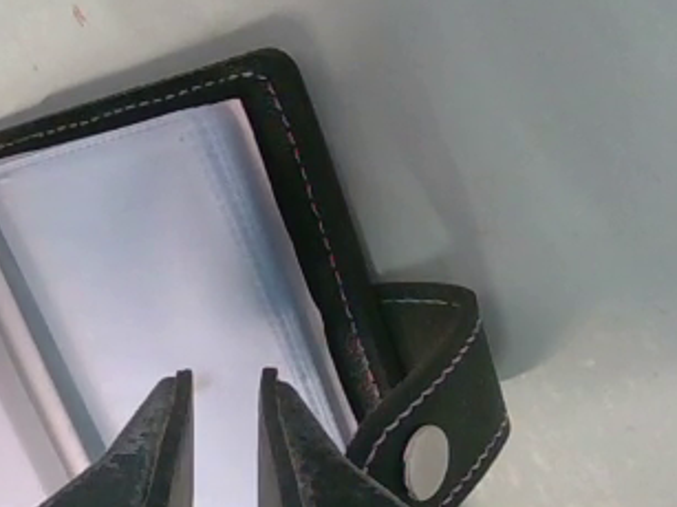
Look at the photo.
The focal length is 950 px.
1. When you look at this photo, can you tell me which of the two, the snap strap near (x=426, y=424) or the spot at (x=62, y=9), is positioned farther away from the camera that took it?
the spot at (x=62, y=9)
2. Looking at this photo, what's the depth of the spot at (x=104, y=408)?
approx. 0.193 metres
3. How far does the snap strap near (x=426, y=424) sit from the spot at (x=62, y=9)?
approx. 0.096 metres
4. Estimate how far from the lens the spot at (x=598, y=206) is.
approx. 0.136 metres
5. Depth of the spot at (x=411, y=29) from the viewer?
approx. 0.137 metres
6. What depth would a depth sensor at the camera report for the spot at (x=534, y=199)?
approx. 0.140 metres
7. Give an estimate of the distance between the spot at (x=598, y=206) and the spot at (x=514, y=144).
approx. 0.014 metres
